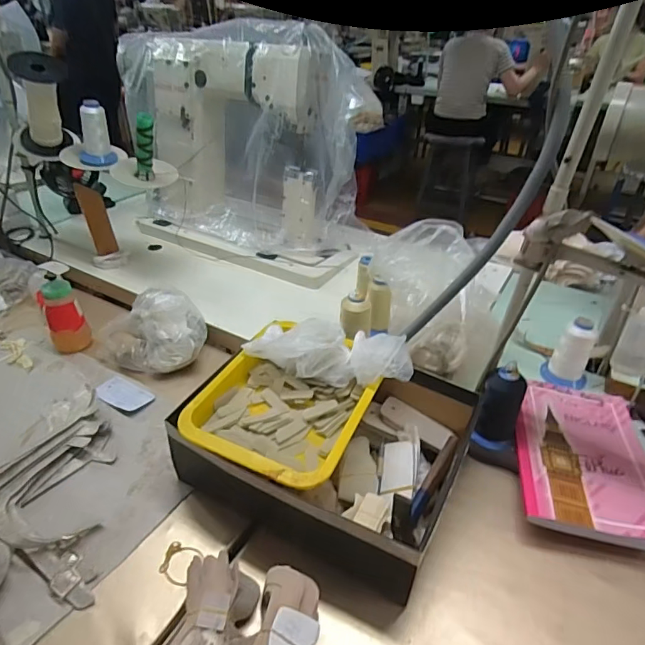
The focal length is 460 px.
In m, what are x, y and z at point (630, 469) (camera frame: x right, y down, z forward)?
(0.392, 0.187, 0.590)

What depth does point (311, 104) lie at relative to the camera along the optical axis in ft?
3.056

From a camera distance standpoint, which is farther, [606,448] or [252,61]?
[252,61]

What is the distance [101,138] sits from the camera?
0.888 m

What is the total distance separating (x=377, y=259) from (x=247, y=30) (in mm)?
580

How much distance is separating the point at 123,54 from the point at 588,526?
127.6 centimetres

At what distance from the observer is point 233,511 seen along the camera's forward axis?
579 millimetres

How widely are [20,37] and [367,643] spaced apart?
1.602 metres

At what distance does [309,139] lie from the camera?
97.8cm

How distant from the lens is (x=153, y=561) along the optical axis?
528mm

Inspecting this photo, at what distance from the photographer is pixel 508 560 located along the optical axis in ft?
1.745

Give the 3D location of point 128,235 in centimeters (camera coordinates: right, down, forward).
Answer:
(-46.4, -20.7, 110.6)

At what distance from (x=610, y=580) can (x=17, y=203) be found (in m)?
1.288

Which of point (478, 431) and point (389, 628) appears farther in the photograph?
point (478, 431)

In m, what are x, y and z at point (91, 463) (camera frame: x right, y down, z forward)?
(-0.314, 0.192, 0.631)

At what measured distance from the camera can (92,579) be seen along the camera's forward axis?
50.8cm

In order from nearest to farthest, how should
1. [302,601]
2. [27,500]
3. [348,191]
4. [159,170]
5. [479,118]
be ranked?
[302,601] → [27,500] → [159,170] → [348,191] → [479,118]

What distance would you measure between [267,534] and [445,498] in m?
0.232

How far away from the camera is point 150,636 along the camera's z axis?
1.526 feet

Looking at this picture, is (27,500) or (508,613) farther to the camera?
(27,500)

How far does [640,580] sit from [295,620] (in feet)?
1.262

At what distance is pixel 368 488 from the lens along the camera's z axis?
57.6 centimetres

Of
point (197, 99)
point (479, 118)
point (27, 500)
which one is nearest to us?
point (27, 500)
